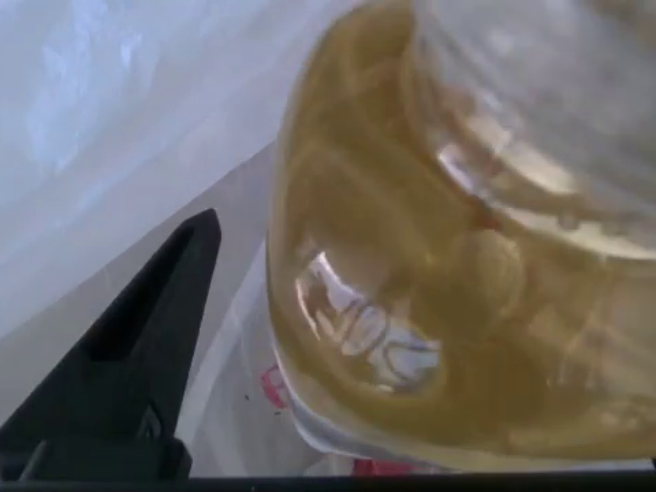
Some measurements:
[request] Tell me the distance between the surface at column 234, row 249 and the surface at column 234, row 356.
[reply] 4.3 centimetres
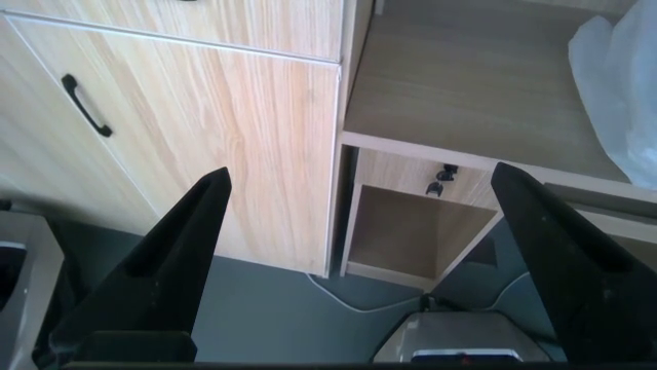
[request] Tell me the distance between the black handle seen at column 71, row 84 and the surface at column 180, row 152.
[reply] 18.9 centimetres
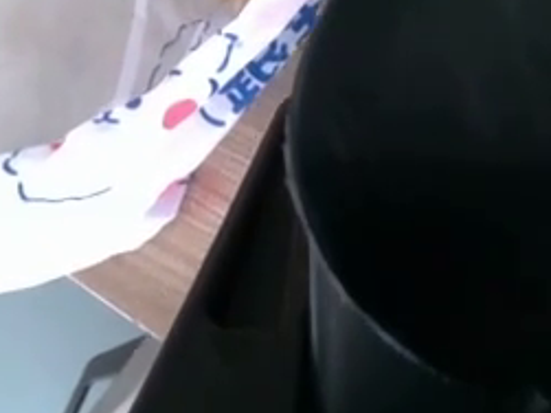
[request] Tell me the distance between the surface at column 31, row 264 and the surface at column 207, row 157.
[reply] 8.5 centimetres
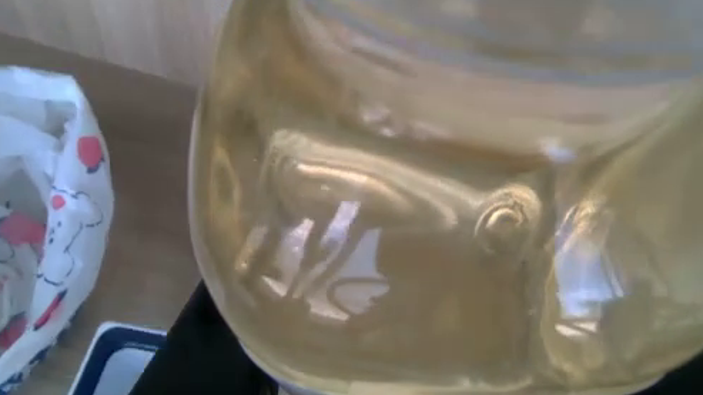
[request] Tell me the distance between the scanner seen at column 116, row 378 and the white shopping bag seen at column 2, row 236.
[reply] 20.6 centimetres
